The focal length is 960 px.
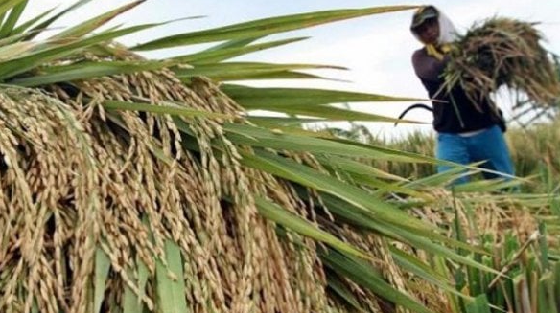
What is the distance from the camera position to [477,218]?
3.14 metres

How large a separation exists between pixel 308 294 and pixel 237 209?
0.18 meters

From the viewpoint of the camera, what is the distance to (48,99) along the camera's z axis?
1.56 m

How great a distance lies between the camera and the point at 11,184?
143 cm

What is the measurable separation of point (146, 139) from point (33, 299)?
12.8 inches

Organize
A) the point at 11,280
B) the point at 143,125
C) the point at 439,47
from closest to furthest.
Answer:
the point at 11,280, the point at 143,125, the point at 439,47

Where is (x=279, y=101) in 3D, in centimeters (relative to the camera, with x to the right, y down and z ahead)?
(0, -11, 186)

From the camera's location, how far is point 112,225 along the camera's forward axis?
1.41 m

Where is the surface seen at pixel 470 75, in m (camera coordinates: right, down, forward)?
(1.15, -0.49, 5.77)

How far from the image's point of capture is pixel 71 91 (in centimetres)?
169

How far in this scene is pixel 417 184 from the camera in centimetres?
260

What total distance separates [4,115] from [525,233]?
1.65 meters

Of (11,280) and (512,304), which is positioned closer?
(11,280)

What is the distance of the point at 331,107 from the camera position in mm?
1892

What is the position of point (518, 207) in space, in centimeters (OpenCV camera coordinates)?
(90, 19, 359)

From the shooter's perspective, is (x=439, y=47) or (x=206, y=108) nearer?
(x=206, y=108)

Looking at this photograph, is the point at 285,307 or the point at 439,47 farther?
the point at 439,47

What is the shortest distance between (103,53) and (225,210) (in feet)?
1.28

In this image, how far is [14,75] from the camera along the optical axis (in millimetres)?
1693

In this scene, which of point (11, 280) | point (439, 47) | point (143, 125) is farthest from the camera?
point (439, 47)

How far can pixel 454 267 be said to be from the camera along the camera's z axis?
6.94ft

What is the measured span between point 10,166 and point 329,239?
50cm

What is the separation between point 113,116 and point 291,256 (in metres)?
0.38
